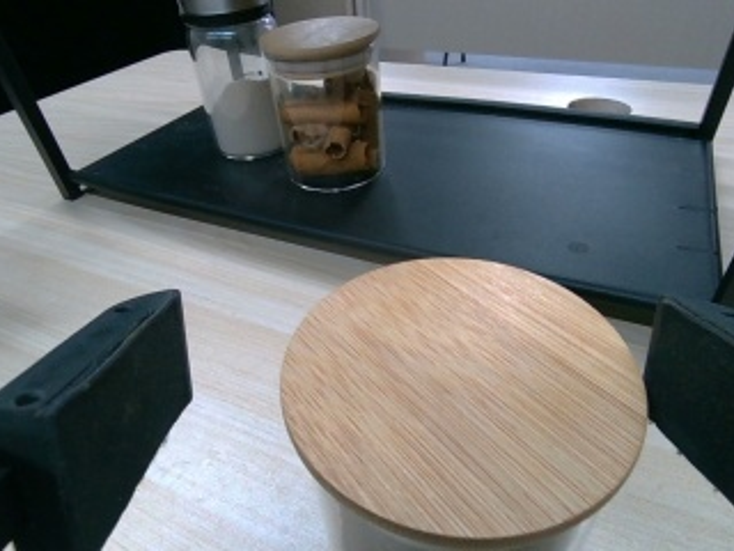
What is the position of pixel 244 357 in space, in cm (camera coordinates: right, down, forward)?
(-5.6, 3.7, 22.9)

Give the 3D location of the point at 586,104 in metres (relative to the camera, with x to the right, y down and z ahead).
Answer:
(0.205, -0.160, 0.464)

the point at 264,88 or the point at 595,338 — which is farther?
the point at 264,88

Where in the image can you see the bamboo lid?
(464, 398)

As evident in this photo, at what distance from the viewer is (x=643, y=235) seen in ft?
0.90

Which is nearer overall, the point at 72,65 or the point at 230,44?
the point at 230,44

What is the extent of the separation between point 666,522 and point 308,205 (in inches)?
9.46

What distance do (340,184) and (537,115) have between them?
0.19 m

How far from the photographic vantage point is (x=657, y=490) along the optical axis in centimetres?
17.0

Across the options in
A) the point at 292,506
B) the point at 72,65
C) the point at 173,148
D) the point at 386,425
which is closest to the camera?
the point at 386,425

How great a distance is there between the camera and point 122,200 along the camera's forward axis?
351mm

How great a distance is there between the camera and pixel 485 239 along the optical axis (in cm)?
27.8

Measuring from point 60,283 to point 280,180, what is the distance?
0.486 feet

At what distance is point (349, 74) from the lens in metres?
0.28

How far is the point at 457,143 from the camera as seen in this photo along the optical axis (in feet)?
1.24

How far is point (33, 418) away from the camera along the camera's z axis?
5.6cm

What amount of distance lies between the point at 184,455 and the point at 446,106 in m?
0.35

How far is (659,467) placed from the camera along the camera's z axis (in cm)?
17.6
